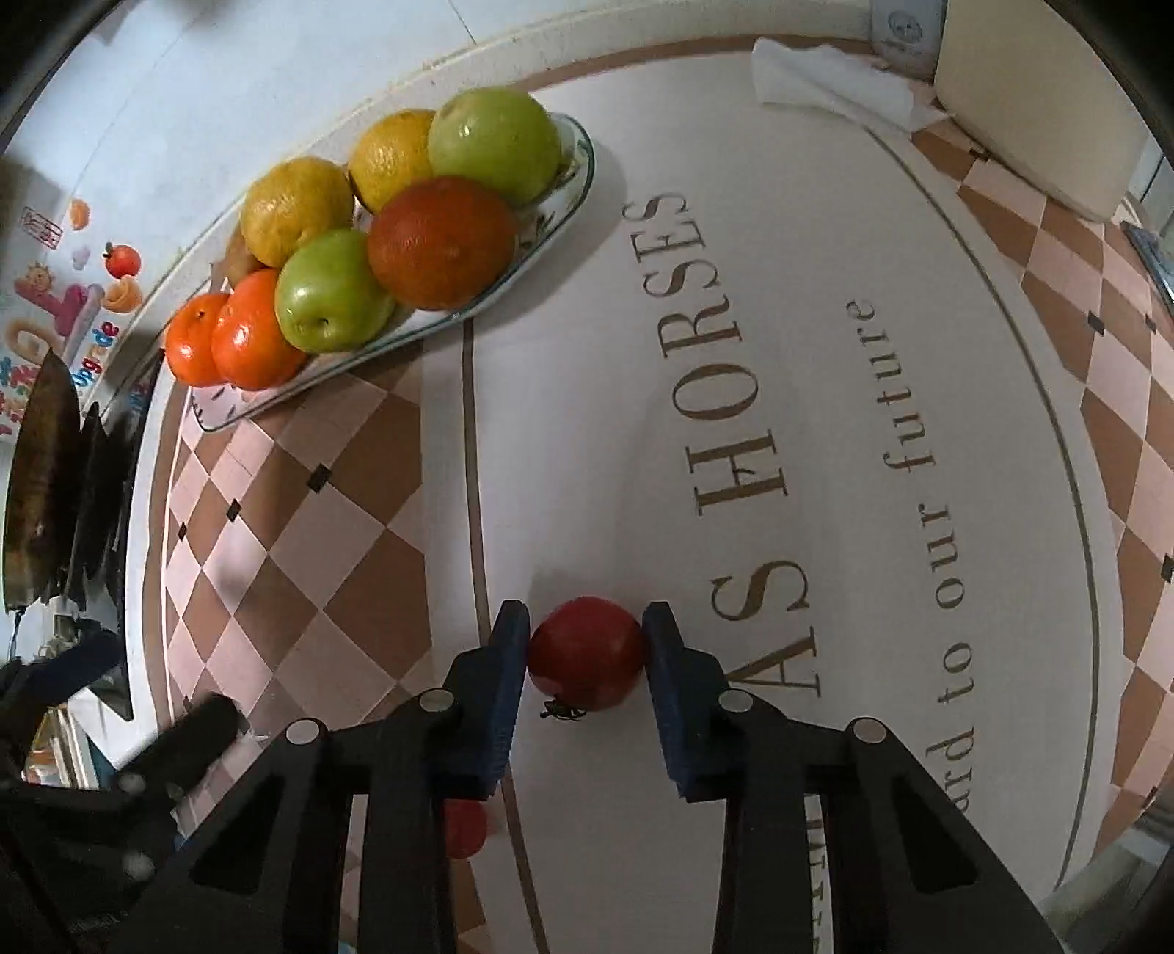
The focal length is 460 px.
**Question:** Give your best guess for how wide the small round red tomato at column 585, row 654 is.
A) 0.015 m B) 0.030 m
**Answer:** B)

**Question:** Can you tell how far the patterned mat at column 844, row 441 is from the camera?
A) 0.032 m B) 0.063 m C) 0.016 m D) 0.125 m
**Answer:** D)

